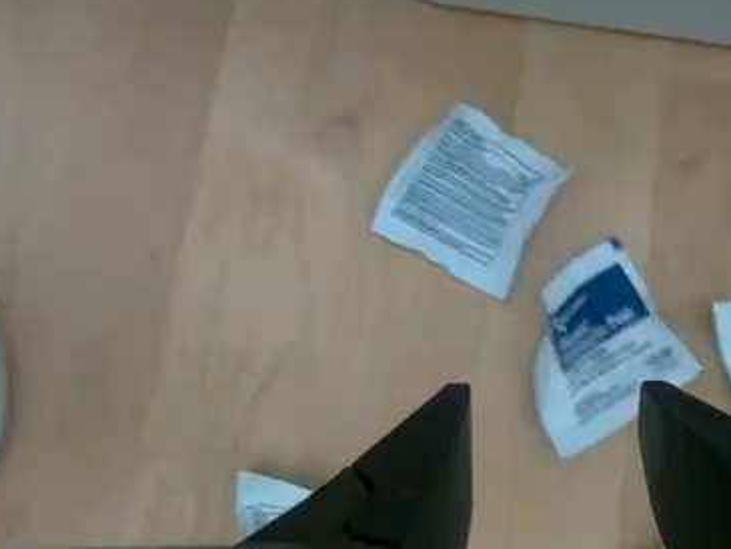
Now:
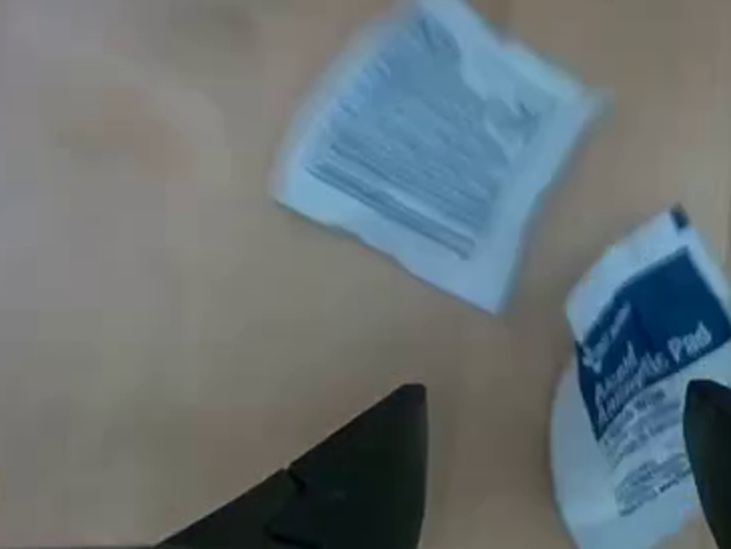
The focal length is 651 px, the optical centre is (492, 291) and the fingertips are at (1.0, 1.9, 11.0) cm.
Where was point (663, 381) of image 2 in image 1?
[605, 342]
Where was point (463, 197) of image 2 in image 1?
[485, 231]
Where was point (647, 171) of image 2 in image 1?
[597, 214]
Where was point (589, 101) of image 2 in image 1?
[562, 173]
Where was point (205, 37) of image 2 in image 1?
[332, 135]
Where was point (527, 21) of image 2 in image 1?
[525, 125]
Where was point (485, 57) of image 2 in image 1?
[499, 147]
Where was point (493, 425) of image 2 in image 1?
[500, 367]
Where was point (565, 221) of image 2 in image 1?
[546, 244]
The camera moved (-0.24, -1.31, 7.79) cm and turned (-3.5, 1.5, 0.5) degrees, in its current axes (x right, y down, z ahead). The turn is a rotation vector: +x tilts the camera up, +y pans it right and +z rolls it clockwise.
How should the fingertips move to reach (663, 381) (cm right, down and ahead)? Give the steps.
Same point in image 1: (605, 342)
Lens distortion: small
Corrected for the turn = (605, 342) rotated by (3.5, -1.5, -0.5) degrees = (587, 301)
Shift in y = 301 - 381 = -80 px
Pixels from centre = 301 - 291 = 10 px
Depth = (focal length * move down - pixels from centre * move ahead) / shift = (651 * (-1.31) - 10 * 7.79) / (-80) = (-852.81 - 77.9) / (-80) = -930.71 / (-80) = 11.6 cm
Right of the camera = (x - centre x) * depth / focal length = (663 - 492) * 11.6 / 651 = 3.0 cm
Down from the camera = (y - centre y) * depth / focal length = (381 - 291) * 11.6 / 651 = 1.6 cm
Offset = (right, down, depth) - fingertips = (3.0, 1.6, 11.6) - (1.0, 1.9, 11.0) = (2.0, -0.3, 0.6) cm
If I closed now, would that point be between the fingertips? maybe
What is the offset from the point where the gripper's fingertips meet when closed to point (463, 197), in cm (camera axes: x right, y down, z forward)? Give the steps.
Same point in image 1: (485, 231)
Lens distortion: small
Corrected for the turn = (485, 231) rotated by (3.5, -1.5, -0.5) degrees = (467, 191)
Shift in y = 191 - 197 = -6 px, too small to triangulate
Depth by eye ≈ 11.8 cm
Right of the camera = (x - centre x) * depth / focal length = (463 - 492) * 11.8 / 651 = -0.5 cm
Down from the camera = (y - centre y) * depth / focal length = (197 - 291) * 11.8 / 651 = -1.7 cm
Offset = (right, down, depth) - fingertips = (-0.5, -1.7, 11.8) - (1.0, 1.9, 11.0) = (-1.5, -3.6, 0.8) cm
If I closed now, would that point be between the fingertips? no
